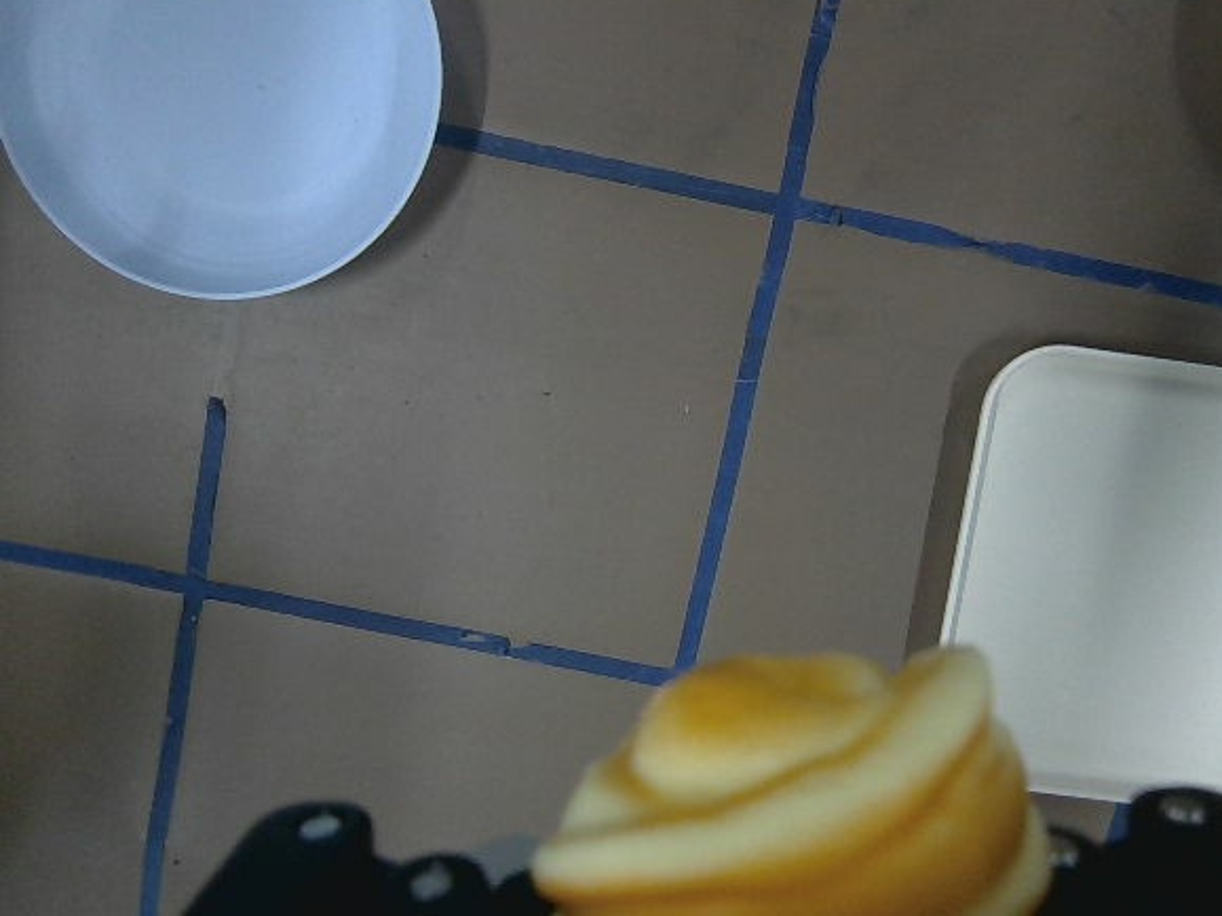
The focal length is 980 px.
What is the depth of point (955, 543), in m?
0.48
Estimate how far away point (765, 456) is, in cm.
47.4
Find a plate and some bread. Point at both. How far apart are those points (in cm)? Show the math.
Plate: at (222, 70), depth ≈ 44.6 cm
Bread: at (817, 784), depth ≈ 12.2 cm
Difference in the image plane ≈ 30.2 cm
Depth difference = 44.6 - 12.2 = 32.4 cm
Total distance = √(difference in the image plane² + depth difference²) = √(30.2² + 32.4²) = 44.3 cm
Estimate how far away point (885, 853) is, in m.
0.12
